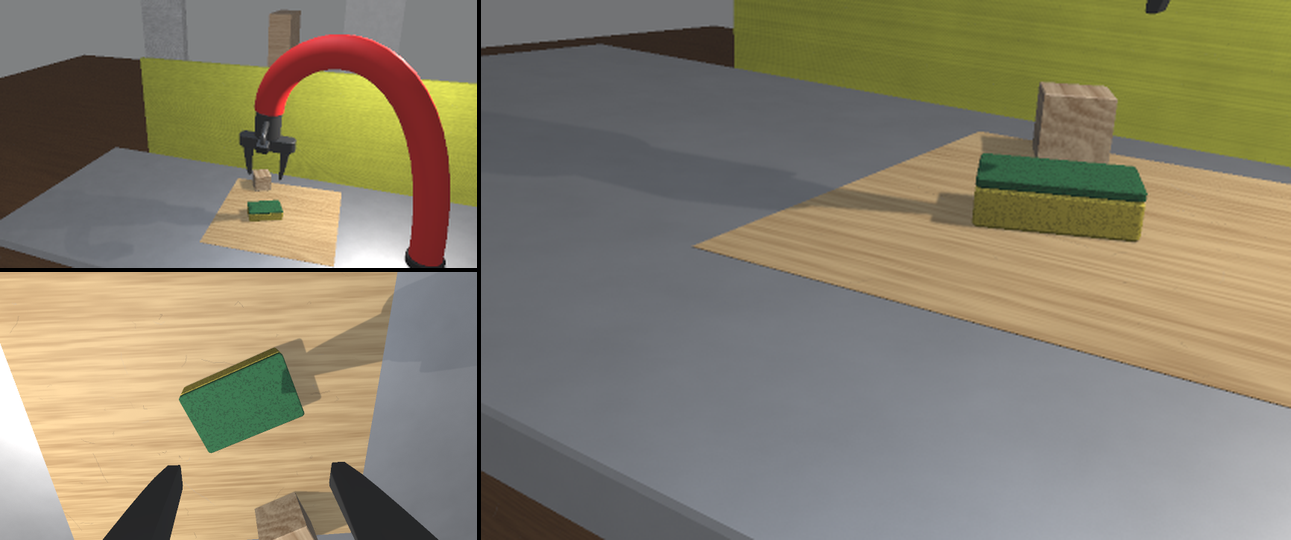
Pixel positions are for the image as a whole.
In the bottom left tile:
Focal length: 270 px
how far is the hand from the sponge seen at 242,401 at the finger tips
In inches, please. Round it. Leave out the unit. -> 4
